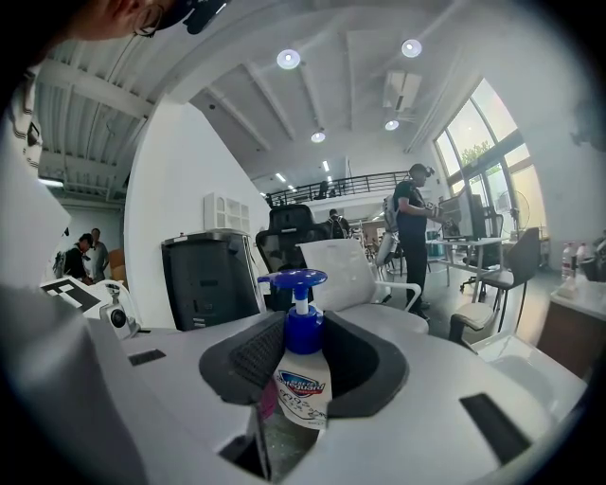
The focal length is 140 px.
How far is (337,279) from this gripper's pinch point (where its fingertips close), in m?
0.740

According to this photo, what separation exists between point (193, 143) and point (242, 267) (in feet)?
7.977

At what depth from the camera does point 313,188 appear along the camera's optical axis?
558.8 centimetres

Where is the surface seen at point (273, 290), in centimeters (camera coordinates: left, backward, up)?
(24.3, -107.6, -37.9)

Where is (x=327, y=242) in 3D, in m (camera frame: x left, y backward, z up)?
(-0.144, -0.885, -0.005)

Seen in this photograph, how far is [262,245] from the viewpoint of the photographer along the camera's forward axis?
3.143 feet

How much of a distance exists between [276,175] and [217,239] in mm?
5786

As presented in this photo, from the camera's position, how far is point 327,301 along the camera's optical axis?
2.353 feet

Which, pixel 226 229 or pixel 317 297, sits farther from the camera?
pixel 226 229

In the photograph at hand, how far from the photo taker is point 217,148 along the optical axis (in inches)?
90.30

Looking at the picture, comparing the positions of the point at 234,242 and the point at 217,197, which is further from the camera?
the point at 217,197

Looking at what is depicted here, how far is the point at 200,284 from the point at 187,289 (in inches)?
5.10

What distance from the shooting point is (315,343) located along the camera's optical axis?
9.1 cm

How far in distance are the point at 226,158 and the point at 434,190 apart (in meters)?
6.565

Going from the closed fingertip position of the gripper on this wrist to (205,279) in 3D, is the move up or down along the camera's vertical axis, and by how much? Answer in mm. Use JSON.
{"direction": "down", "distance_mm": 187}

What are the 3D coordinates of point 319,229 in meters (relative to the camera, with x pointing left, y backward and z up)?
(-0.099, -0.912, 0.080)

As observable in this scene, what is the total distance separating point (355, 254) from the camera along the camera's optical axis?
90.5cm

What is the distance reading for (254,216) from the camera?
11.039 ft

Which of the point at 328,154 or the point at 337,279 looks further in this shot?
the point at 328,154

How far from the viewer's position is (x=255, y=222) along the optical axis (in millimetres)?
3377

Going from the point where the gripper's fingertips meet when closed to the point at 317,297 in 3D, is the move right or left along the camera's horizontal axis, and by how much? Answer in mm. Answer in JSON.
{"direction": "right", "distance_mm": 75}

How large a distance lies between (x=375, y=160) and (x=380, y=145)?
731mm

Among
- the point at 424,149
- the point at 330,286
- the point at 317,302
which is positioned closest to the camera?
the point at 317,302

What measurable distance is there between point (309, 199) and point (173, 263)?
5.270m

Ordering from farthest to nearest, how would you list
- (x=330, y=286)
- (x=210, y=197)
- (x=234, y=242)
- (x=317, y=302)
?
1. (x=210, y=197)
2. (x=234, y=242)
3. (x=330, y=286)
4. (x=317, y=302)

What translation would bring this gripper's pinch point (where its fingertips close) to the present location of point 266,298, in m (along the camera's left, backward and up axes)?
(0.366, -1.232, -0.510)

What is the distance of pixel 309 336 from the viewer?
9.1 centimetres
